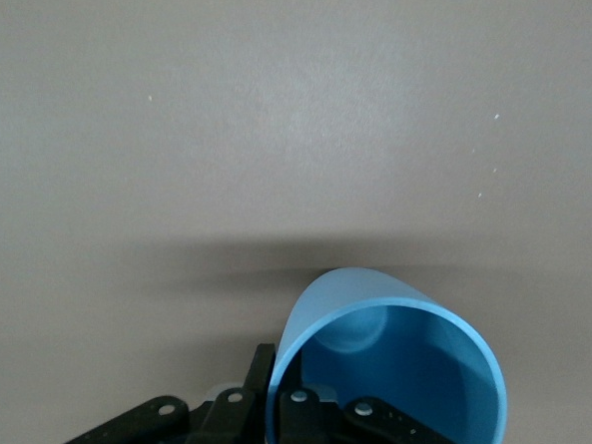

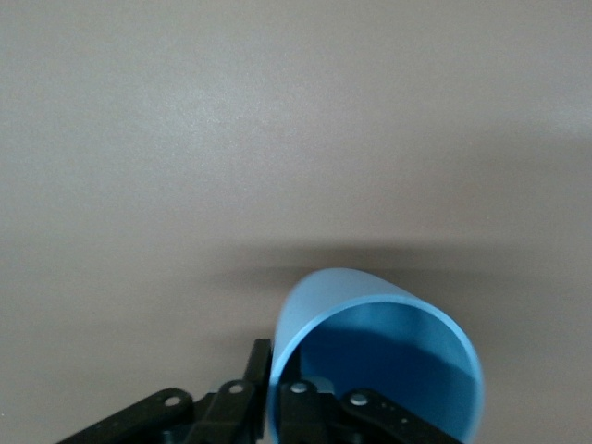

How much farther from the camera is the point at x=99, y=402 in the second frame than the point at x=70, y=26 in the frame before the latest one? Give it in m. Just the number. 0.043
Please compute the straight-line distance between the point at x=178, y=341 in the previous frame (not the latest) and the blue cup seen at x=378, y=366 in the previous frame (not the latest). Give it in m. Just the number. 0.114
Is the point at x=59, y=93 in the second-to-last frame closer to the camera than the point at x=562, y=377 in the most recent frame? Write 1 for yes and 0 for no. 1
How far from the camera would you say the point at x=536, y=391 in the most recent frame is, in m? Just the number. 0.248
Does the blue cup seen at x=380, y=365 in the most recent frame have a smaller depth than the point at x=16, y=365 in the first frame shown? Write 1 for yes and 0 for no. 1
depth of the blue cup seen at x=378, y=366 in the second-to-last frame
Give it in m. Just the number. 0.201
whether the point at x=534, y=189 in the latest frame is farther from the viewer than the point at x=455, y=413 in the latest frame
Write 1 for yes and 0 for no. 1
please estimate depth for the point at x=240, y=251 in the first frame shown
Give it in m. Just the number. 0.216
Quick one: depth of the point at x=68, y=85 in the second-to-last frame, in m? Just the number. 0.206
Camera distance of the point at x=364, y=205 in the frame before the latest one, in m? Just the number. 0.211
